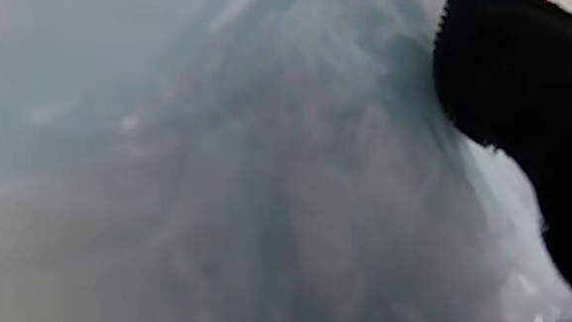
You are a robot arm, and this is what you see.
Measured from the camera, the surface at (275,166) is 104 mm away.
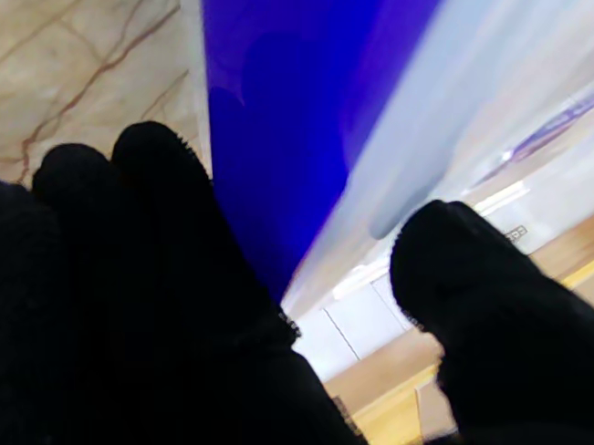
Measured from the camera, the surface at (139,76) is 137 mm away.
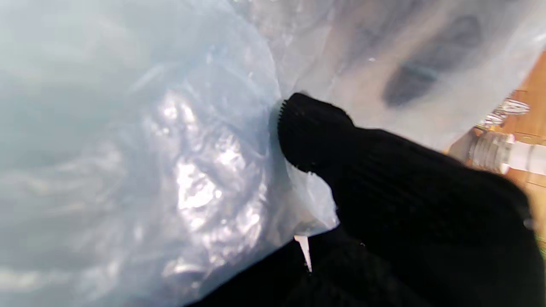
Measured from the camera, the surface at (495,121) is 365 mm away.
